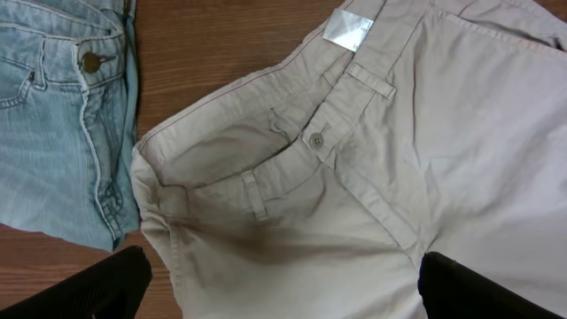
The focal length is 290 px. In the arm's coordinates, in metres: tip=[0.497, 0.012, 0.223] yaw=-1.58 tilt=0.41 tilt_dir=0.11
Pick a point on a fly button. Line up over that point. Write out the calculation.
Fly button: pixel (315, 140)
Going straight down, the gripper lands at: (294, 180)
Offset right in the image ≈ 0.023 m
Offset up in the image ≈ 0.045 m
Image right, in the arm's axes = (cos(yaw), sin(yaw)) = (cos(-1.58), sin(-1.58)) = (-0.009, -1.000)
Image up, in the arm's axes = (-sin(yaw), cos(yaw)) = (1.000, -0.009)
Move = offset right × image right + offset up × image up = 0.023 × (-0.009, -1.000) + 0.045 × (1.000, -0.009) = (0.045, -0.023) m
Target = tip + move = (0.497, 0.012) + (0.045, -0.023) = (0.542, -0.011) m
Length of the move = √(0.045² + (-0.023)²) = 0.051 m
Lined up before the move (within 0.02 m)? 0.051 ≥ 0.02, so no
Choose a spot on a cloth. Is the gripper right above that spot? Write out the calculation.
Cloth: pixel (67, 105)
Going straight down, the gripper lands at: (294, 180)
Offset right in the image ≈ -0.207 m
Offset up in the image ≈ 0.075 m
Image right, in the arm's axes = (cos(yaw), sin(yaw)) = (cos(-1.58), sin(-1.58)) = (-0.009, -1.000)
Image up, in the arm's axes = (-sin(yaw), cos(yaw)) = (1.000, -0.009)
Move = offset right × image right + offset up × image up = -0.207 × (-0.009, -1.000) + 0.075 × (1.000, -0.009) = (0.077, 0.206) m
Target = tip + move = (0.497, 0.012) + (0.077, 0.206) = (0.574, 0.218) m
Length of the move = √(0.077² + 0.206²) = 0.220 m
Lined up (within 0.02 m)? 0.220 ≥ 0.02, so no
